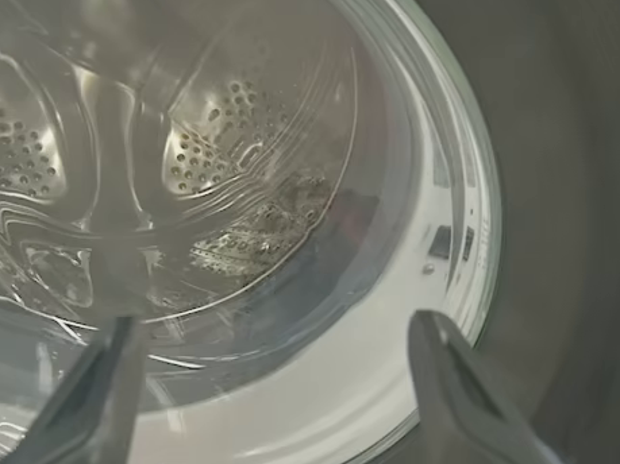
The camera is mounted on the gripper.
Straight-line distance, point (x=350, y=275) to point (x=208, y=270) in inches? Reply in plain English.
I'd say 3.4 inches.
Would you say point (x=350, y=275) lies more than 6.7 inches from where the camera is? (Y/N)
Y
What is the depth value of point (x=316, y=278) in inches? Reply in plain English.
About 15.9 inches from the camera.
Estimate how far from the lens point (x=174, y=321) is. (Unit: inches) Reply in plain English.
About 16.1 inches from the camera.
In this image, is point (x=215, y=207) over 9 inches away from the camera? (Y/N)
Y
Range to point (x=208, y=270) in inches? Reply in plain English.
It's roughly 15.5 inches from the lens.
